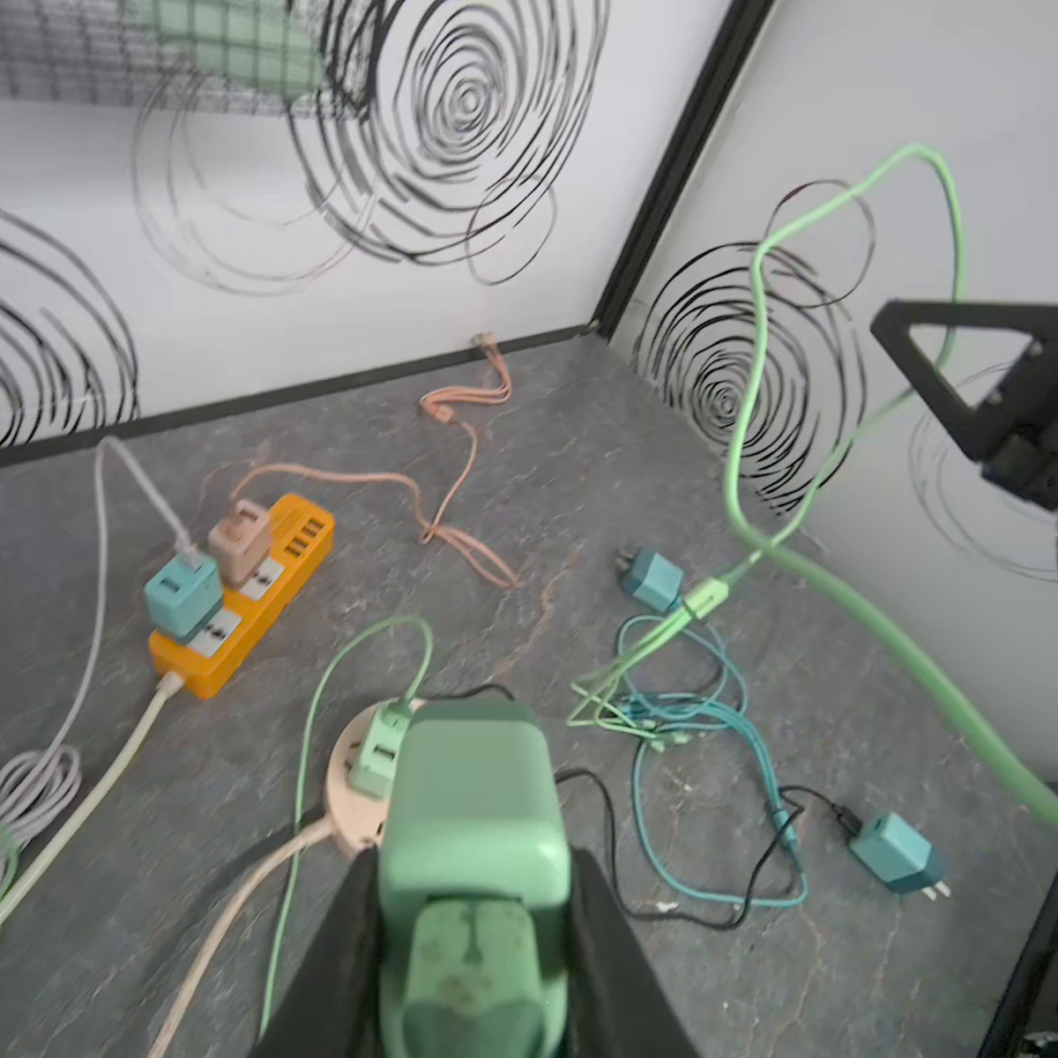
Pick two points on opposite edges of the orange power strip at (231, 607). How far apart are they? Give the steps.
Actual size ≈ 15.7 cm
Opposite edges: (178, 672), (316, 505)
Apparent size = √((316 − 178)² + (672 − 505)²) = 217 px
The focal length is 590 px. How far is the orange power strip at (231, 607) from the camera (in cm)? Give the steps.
Distance from the camera = focal length × actual size ÷ apparent size = 590 × 15.7 ÷ 217 = 42.7 cm
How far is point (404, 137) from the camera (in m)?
0.526
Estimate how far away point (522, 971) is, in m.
0.065
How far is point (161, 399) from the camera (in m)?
0.563
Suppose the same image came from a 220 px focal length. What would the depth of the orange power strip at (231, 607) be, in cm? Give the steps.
Distance from the camera = focal length × actual size ÷ apparent size = 220 × 15.7 ÷ 217 = 15.9 cm
